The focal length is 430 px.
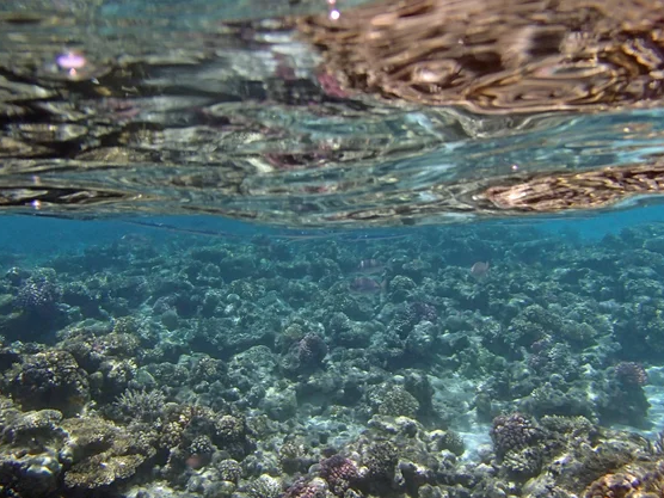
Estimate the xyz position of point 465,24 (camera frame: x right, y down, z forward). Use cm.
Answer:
(133, -224, 432)

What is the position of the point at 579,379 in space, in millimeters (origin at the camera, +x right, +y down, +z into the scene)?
(9025, 4746, 15866)

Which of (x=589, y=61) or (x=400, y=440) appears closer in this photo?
(x=589, y=61)

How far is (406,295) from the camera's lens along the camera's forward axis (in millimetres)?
23269

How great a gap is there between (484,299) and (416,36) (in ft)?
65.4

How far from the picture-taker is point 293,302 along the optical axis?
2500 cm

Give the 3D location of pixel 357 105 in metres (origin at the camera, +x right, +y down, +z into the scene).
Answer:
(0.38, -2.16, 6.48)

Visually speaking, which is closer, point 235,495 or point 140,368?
point 235,495

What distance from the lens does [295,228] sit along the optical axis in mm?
22057

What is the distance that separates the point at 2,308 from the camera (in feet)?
58.9

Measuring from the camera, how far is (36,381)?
9.84 meters

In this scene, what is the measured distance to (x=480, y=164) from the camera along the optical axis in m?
9.86

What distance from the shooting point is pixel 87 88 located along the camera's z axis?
5577mm

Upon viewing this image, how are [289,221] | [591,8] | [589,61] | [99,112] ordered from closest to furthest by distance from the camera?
[591,8] → [589,61] → [99,112] → [289,221]

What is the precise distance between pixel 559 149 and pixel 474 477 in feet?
25.7

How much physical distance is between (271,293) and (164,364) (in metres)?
10.5

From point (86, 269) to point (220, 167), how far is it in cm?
2507

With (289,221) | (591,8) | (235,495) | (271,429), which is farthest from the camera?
(289,221)

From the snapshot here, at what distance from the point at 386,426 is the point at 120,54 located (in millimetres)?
10481

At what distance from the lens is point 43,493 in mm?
7260

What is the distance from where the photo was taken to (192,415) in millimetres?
10518

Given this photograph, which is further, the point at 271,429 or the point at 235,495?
the point at 271,429

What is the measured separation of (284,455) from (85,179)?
27.4 ft
